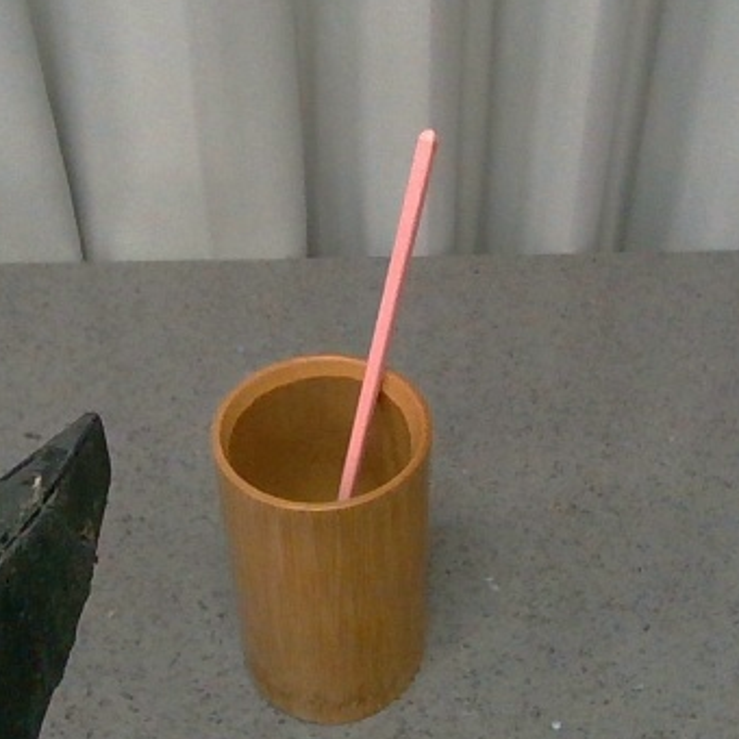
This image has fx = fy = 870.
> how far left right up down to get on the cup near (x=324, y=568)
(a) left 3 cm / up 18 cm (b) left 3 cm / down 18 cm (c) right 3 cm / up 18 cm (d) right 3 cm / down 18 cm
b
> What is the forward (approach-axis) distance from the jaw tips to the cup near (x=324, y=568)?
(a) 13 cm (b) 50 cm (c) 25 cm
a
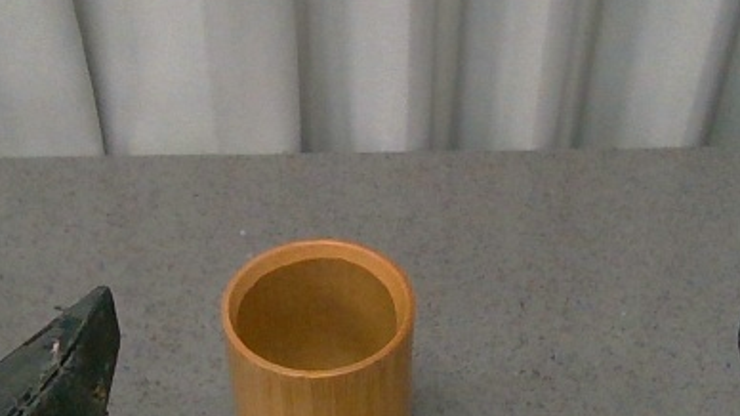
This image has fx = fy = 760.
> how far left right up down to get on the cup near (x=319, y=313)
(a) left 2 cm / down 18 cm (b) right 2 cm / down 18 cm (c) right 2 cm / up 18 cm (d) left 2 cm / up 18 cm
a
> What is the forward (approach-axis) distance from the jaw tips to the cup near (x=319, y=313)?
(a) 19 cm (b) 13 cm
a
